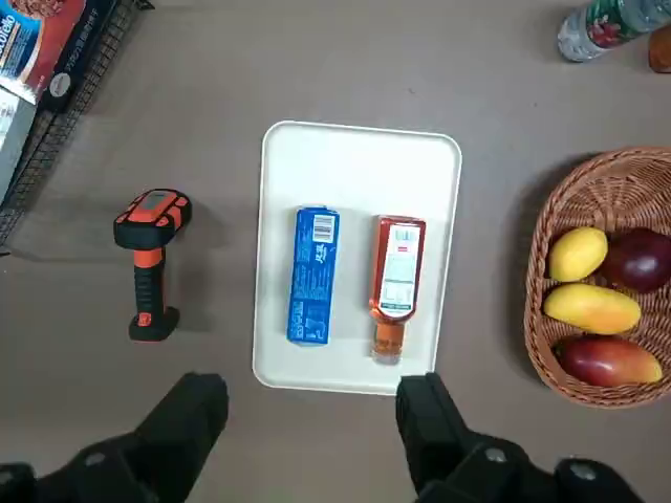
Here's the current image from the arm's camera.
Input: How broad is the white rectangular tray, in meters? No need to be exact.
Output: Probably around 0.27 m.
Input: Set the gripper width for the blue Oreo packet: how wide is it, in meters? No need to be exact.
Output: About 0.05 m across.
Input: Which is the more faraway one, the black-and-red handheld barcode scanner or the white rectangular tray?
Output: The white rectangular tray is further away.
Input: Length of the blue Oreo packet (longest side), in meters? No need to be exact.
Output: My estimate is 0.18 m.
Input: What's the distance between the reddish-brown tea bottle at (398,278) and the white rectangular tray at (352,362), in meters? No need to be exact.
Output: Around 0.16 m.
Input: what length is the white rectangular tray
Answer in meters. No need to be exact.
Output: About 0.38 m, I think.
